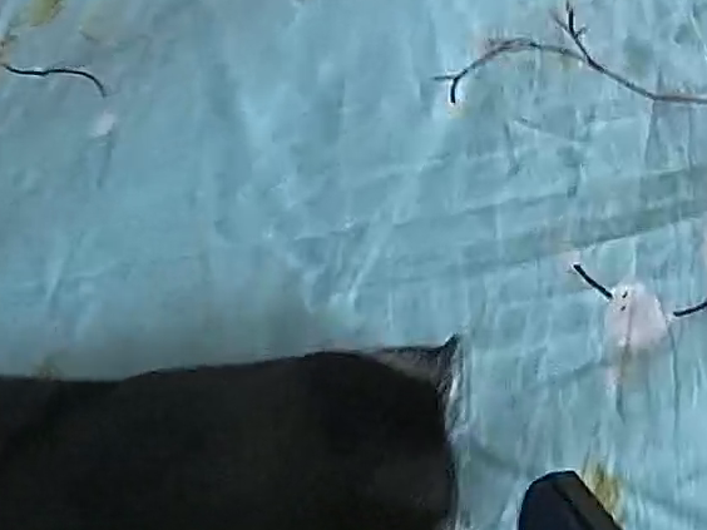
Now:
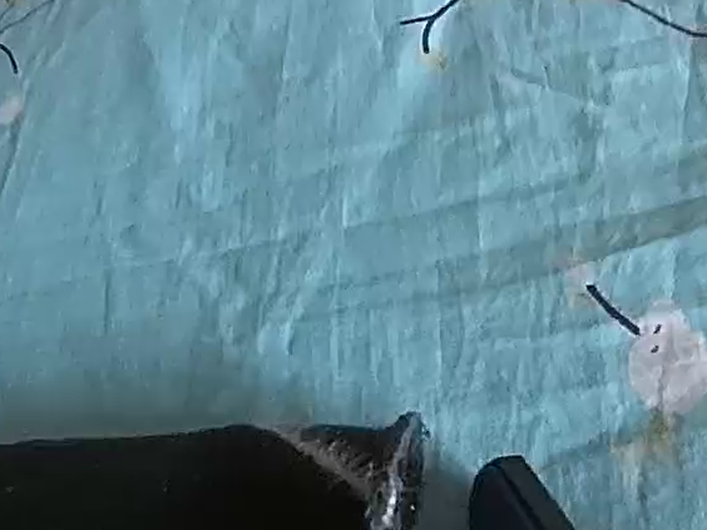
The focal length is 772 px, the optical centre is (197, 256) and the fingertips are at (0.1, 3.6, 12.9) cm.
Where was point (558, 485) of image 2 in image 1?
[559, 397]
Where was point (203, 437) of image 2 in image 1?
[293, 361]
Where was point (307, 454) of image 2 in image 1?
[384, 363]
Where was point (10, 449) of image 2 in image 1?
[121, 383]
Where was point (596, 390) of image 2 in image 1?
[582, 333]
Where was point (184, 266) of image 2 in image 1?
[269, 248]
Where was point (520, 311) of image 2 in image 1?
[527, 280]
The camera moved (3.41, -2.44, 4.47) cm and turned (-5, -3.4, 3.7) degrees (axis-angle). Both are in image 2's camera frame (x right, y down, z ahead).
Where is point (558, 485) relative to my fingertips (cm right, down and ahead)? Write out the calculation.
In image 1: (559, 397)
Lens distortion: large, but it has little effect on this depth
Without the rotation = (559, 397) rotated by (5, 3.4, -3.7) degrees = (619, 306)
Shift in y = 306 - 485 = -179 px
Pixels from centre = 306 - 256 = 50 px
Depth = (focal length × move down - pixels from centre × move ahead) / shift = (772 × (-2.44) - 50 × 4.47) / (-179) = (-1883.68 - 223.5) / (-179) = -2107.18 / (-179) = 11.8 cm
Right of the camera ≈ 6.2 cm
Down from the camera ≈ 3.9 cm
From the fingertips = (right, down, depth) - fingertips = (6.2, 3.9, 11.8) - (0.1, 3.6, 12.9) = (6.1, 0.3, -1.1) cm
Would closing now pinch that exact spot? no
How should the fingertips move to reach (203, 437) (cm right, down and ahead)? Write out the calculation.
In image 1: (293, 361)
Lens distortion: small
Without the rotation = (293, 361) rotated by (5, 3.4, -3.7) degrees = (343, 286)
Shift in y = 286 - 437 = -151 px
Pixels from centre = 286 - 256 = 30 px
Depth = (focal length × move down - pixels from centre × move ahead) / shift = (772 × (-2.44) - 30 × 4.47) / (-151) = (-1883.68 - 134.1) / (-151) = -2017.78 / (-151) = 13.4 cm
Right of the camera = (x - centre x) × depth / focal length = (203 - 197) × 13.4 / 772 = 0.1 cm
Down from the camera = (y - centre y) × depth / focal length = (437 - 256) × 13.4 / 772 = 3.1 cm
From the fingertips = (right, down, depth) - fingertips = (0.1, 3.1, 13.4) - (0.1, 3.6, 12.9) = (0.0, -0.5, 0.5) cm
Would closing now pinch that exact spot? yes
